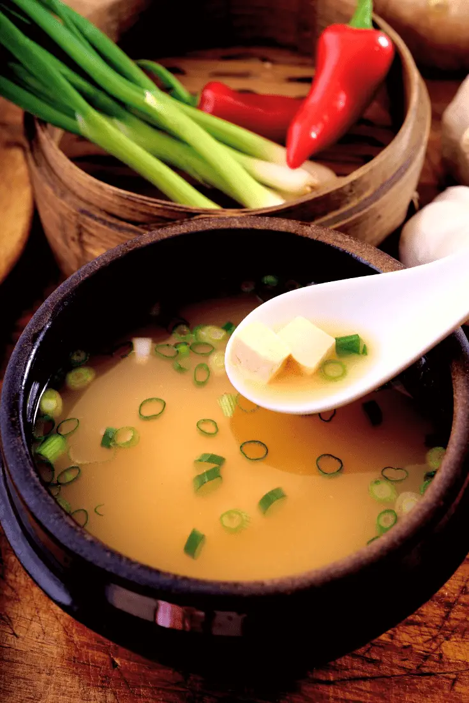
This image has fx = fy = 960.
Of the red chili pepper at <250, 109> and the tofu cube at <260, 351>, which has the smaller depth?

tofu cube

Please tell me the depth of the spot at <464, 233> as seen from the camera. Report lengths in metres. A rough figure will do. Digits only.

0.38

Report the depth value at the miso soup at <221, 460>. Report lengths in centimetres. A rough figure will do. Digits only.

31

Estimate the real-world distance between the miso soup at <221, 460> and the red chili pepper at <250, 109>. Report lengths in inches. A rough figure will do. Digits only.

8

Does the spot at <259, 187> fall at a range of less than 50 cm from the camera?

Yes.

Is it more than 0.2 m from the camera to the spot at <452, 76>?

Yes.

